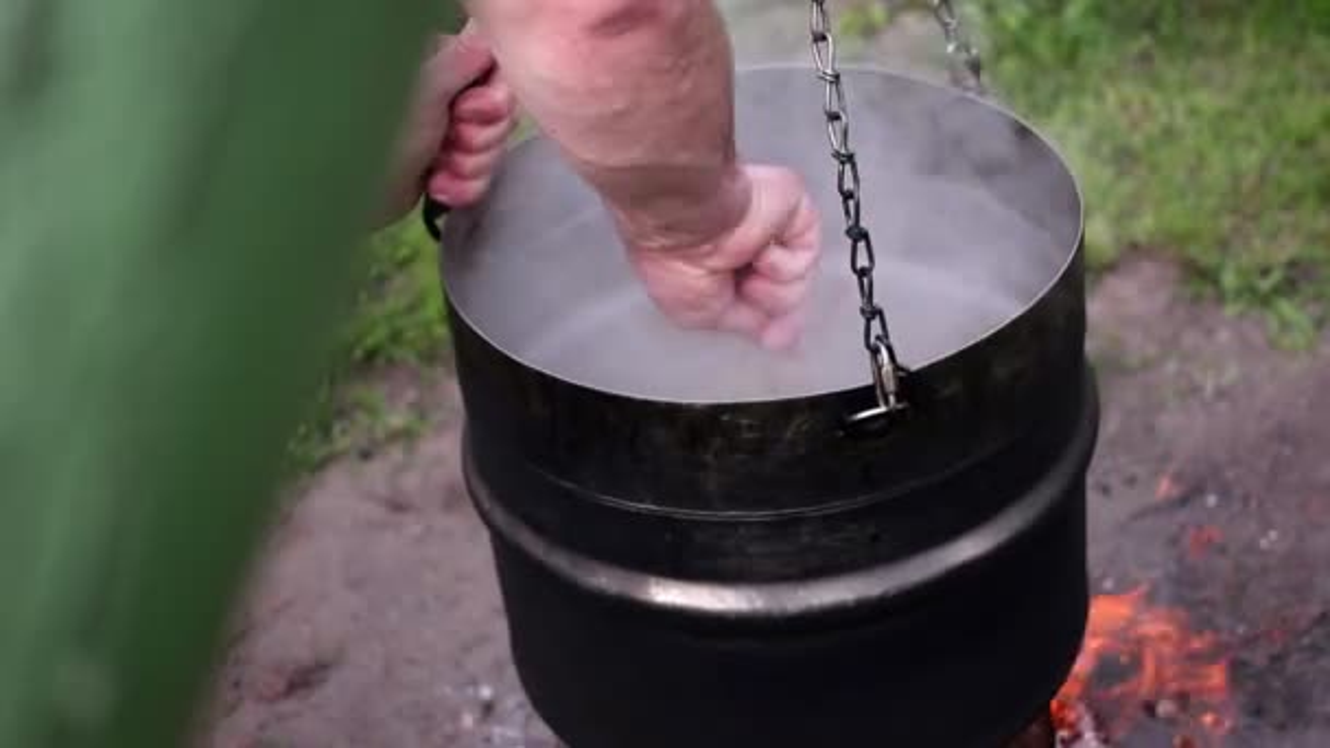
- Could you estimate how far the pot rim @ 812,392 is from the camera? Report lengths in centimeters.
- It's 141.5 cm away.
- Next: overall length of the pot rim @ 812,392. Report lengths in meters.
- Maybe 0.340 m.
